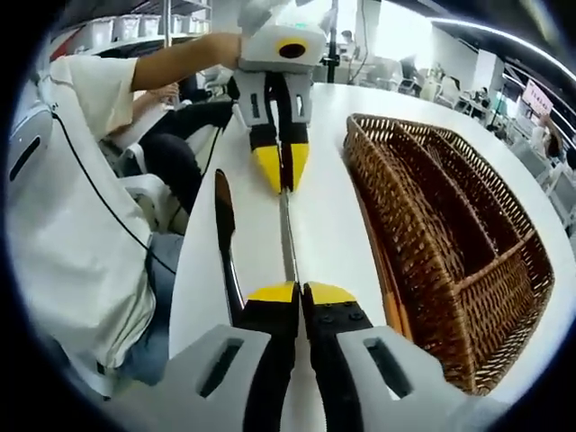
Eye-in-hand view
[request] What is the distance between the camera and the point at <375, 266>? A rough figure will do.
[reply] 15 cm
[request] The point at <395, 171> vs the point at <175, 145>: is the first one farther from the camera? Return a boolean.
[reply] false
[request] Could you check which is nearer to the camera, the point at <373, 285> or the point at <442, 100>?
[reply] the point at <373, 285>
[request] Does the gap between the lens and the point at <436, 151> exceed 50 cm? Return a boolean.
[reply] false
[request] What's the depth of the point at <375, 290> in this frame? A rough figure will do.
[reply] 13 cm
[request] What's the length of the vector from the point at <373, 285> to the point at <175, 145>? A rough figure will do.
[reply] 78 cm
